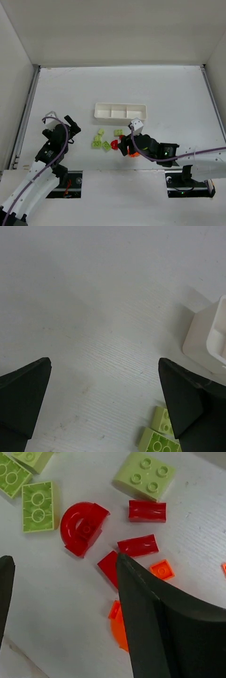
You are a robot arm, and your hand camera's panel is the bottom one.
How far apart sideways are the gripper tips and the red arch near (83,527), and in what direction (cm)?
right: 1.4 centimetres
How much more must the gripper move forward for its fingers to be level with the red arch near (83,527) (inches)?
2.9 inches
